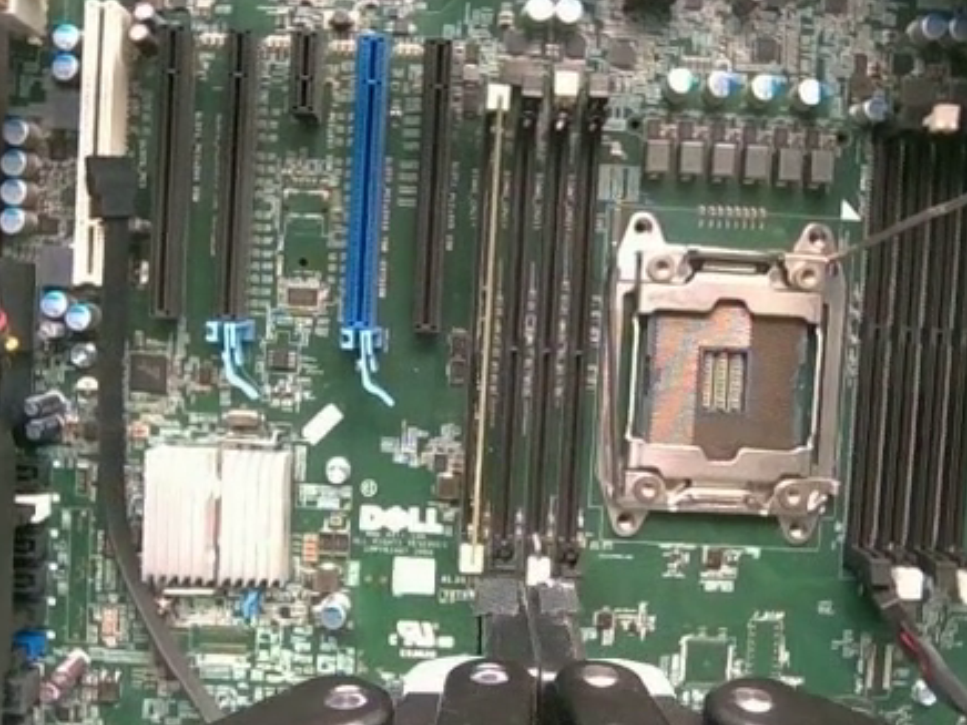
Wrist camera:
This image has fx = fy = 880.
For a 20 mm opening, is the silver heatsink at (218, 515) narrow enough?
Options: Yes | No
No
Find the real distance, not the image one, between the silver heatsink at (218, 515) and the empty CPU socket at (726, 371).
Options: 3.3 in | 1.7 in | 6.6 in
6.6 in
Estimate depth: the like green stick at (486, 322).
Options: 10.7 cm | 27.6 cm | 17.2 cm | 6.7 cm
27.6 cm
